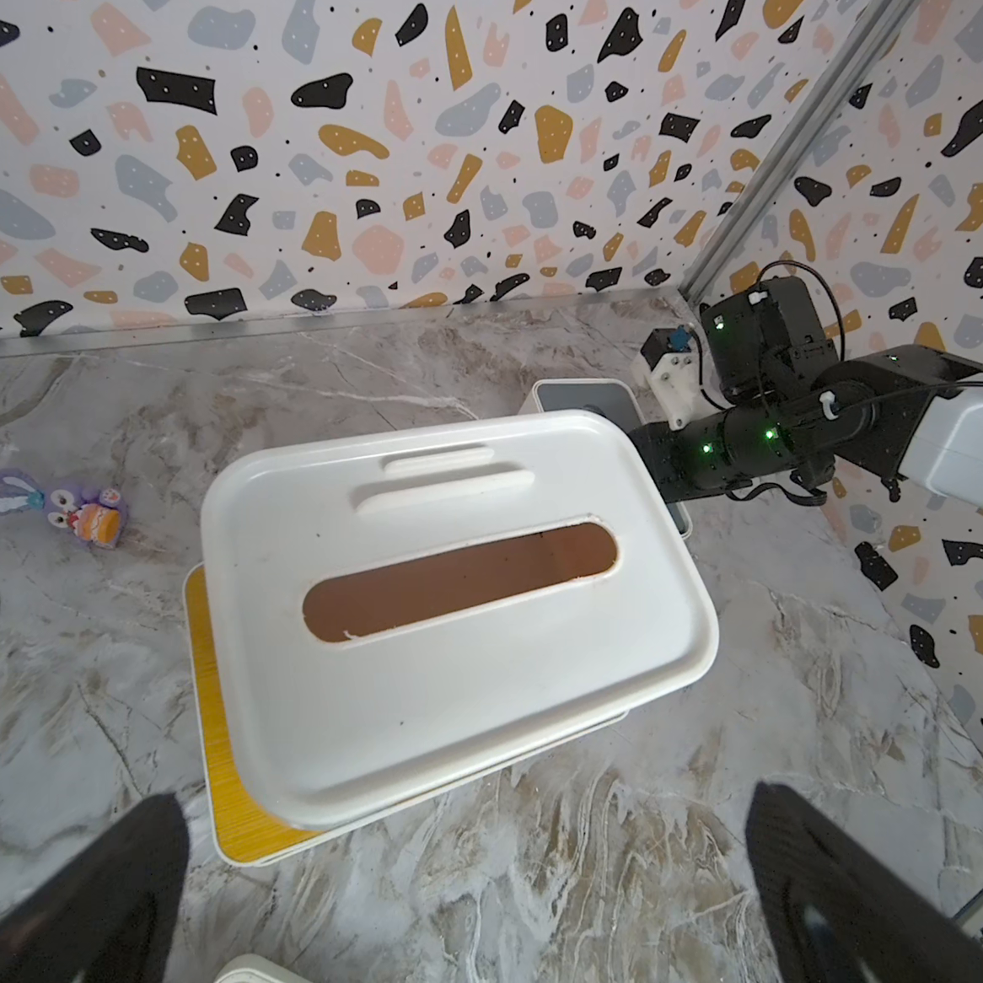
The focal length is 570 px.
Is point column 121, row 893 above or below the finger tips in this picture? Below
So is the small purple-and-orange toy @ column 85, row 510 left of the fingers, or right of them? Left
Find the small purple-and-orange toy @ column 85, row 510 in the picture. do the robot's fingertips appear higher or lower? Lower
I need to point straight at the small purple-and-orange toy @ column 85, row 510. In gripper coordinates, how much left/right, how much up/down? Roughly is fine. 0.29m left, 0.11m down
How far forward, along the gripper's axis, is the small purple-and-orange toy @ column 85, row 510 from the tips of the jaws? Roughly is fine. 0.32m
